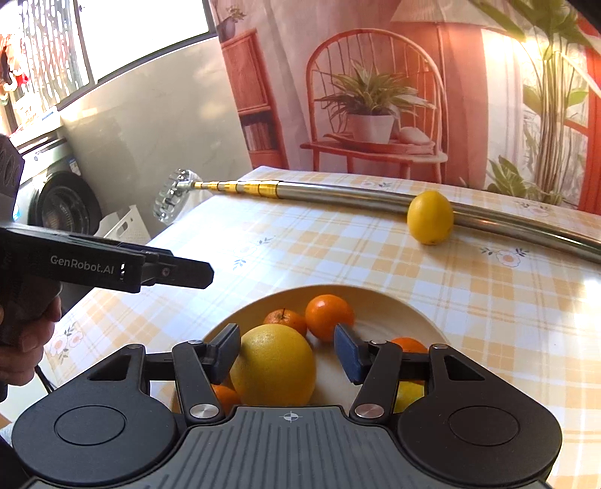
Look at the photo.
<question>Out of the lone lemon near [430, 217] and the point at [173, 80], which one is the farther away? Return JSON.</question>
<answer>{"value": "point at [173, 80]"}</answer>
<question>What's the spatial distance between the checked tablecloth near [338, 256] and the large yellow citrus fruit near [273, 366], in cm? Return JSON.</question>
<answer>{"value_cm": 21}</answer>
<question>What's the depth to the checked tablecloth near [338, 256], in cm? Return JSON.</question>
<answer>{"value_cm": 31}</answer>
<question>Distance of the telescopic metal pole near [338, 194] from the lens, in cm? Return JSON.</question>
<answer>{"value_cm": 39}</answer>
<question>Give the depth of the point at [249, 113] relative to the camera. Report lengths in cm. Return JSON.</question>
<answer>{"value_cm": 91}</answer>
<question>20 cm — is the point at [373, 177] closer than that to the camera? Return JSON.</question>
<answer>{"value": false}</answer>
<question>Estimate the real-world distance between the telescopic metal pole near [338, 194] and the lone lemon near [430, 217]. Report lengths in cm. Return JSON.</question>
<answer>{"value_cm": 16}</answer>
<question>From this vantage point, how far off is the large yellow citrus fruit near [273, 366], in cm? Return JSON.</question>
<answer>{"value_cm": 12}</answer>
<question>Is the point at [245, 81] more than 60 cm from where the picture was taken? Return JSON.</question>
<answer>{"value": true}</answer>
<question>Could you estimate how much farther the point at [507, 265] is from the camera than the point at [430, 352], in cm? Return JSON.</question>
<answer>{"value_cm": 15}</answer>
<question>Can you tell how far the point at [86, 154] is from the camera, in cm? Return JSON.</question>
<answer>{"value_cm": 111}</answer>
